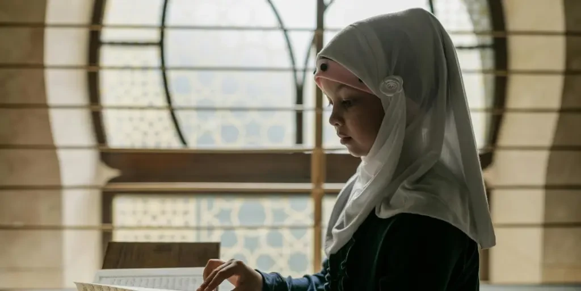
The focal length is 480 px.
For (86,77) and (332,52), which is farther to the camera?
(86,77)

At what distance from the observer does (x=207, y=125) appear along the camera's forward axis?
2027mm

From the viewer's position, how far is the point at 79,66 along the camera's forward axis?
6.21 ft

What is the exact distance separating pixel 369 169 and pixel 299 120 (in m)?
1.16

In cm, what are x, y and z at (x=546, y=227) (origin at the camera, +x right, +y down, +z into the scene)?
(108, 35, 202)

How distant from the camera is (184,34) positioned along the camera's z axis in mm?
1997

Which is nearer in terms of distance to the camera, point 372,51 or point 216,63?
point 372,51

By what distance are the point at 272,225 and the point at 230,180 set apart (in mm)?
267

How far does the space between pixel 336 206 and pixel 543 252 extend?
1.43 m

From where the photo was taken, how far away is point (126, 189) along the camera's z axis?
198 centimetres

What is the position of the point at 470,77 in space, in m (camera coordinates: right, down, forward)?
(0.78, -0.29, 2.07)

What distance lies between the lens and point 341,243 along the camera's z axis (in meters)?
0.88

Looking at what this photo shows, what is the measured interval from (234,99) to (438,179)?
4.36 ft

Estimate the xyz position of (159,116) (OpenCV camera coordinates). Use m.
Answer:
(-0.55, -0.12, 2.01)

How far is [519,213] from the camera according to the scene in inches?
80.6

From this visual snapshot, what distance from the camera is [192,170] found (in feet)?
6.68

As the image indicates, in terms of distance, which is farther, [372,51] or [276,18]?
[276,18]

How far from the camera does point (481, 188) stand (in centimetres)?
83

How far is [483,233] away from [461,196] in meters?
0.07

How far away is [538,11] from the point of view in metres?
2.02

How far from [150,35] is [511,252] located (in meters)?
1.78
